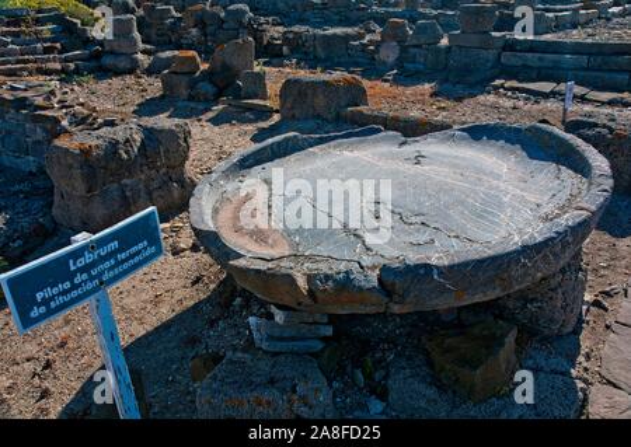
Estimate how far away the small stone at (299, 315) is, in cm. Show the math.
Edge pixels: (270, 311), (328, 321)
True size ~ 37.2 cm
Size in pixels = sqrt((328 - 270)**2 + (321 - 311)**2) = 59 px
Focal length ~ 590 px
Depth = focal length * true size / size in pixels = 590 * 37.2 / 59 = 372.0 cm
